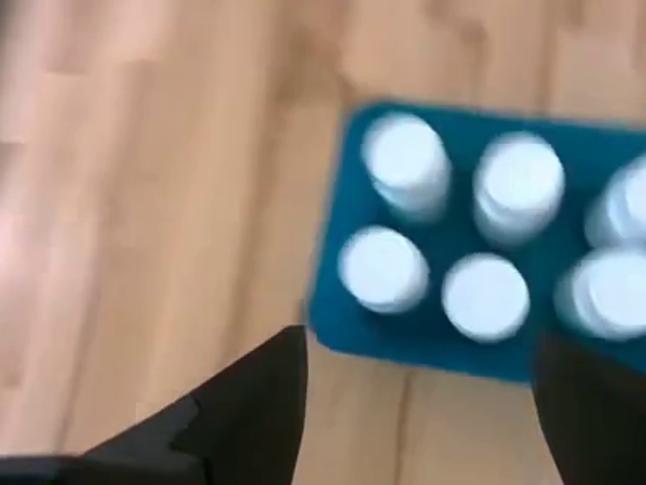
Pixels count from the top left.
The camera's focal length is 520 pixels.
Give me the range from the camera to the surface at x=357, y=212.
~27.3 cm.
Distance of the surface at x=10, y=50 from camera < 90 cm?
Yes.
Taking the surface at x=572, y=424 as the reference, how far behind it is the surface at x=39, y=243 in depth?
~29.5 cm.
